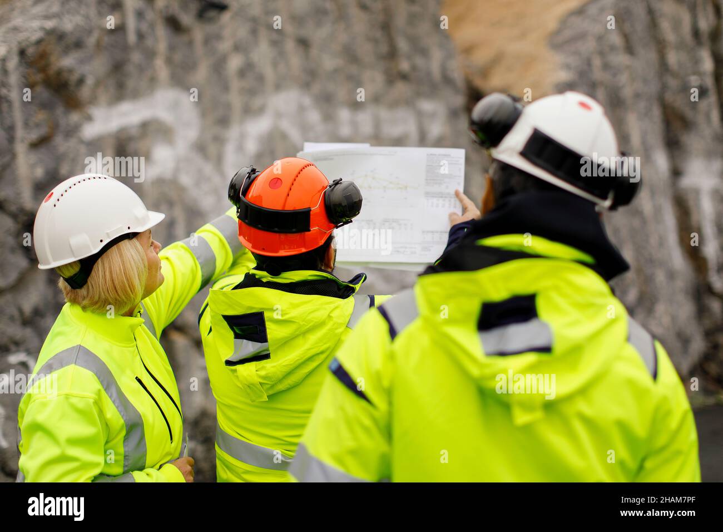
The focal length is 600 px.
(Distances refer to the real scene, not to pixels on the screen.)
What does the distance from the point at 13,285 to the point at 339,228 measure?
5.77 feet

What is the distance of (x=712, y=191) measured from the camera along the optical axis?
600 cm

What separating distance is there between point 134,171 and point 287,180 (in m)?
2.08

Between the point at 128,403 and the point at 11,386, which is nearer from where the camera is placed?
the point at 128,403

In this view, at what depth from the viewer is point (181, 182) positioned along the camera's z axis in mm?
3748

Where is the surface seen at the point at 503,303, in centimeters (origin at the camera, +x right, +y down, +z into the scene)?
(25, 7, 107)

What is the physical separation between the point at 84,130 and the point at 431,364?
2.94 metres

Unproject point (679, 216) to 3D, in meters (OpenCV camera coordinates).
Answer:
(3.22, -0.50, 6.08)

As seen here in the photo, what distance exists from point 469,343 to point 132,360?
1.11 m

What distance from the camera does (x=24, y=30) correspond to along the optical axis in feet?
10.3

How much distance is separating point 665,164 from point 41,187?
5495mm

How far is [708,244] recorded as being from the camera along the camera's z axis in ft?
19.6

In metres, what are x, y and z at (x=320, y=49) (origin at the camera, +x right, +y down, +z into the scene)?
(-0.31, -1.64, 4.56)

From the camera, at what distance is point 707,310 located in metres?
6.03

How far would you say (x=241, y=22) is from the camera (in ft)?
13.7

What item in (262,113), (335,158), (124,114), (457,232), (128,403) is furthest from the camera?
(262,113)

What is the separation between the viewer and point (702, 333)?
19.8 feet

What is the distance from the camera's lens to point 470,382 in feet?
3.69

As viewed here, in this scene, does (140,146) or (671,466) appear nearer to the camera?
(671,466)

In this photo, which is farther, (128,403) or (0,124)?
(0,124)

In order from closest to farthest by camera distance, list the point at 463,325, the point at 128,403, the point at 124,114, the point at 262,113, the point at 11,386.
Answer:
the point at 463,325 < the point at 128,403 < the point at 11,386 < the point at 124,114 < the point at 262,113

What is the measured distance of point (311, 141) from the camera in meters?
4.45

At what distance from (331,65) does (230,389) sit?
10.9ft
